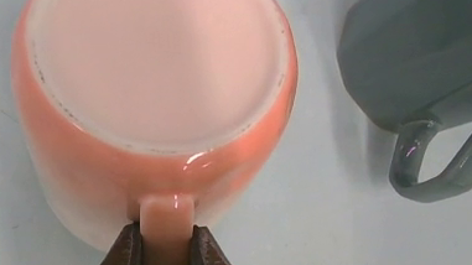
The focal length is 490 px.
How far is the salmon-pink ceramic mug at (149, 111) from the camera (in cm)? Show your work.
True span ≈ 7.3 cm
Endpoints: (15, 35), (255, 171)
Span in the image = √((255 − 15)² + (171 − 35)²) = 276 px
Distance from the camera = focal length × true span ÷ span in the image = 490 × 7.3 ÷ 276 = 13.0 cm
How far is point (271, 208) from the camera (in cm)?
23.1
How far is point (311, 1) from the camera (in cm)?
24.4
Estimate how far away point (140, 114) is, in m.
0.121
